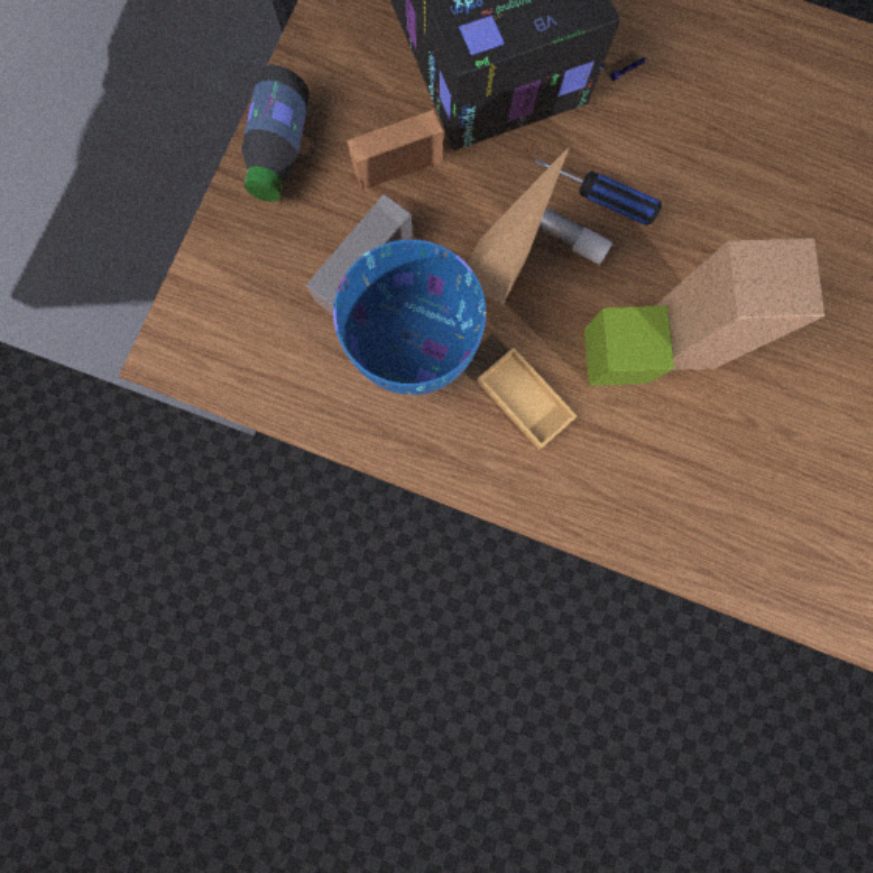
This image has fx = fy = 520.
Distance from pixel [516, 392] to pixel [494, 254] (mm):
118
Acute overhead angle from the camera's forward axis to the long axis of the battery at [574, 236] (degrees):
63
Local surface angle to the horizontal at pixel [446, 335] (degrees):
0
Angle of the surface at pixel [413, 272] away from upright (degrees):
10
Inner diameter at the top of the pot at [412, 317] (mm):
108
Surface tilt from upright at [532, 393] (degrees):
89
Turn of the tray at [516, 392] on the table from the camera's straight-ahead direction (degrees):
45
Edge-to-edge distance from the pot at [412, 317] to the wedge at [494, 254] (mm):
16
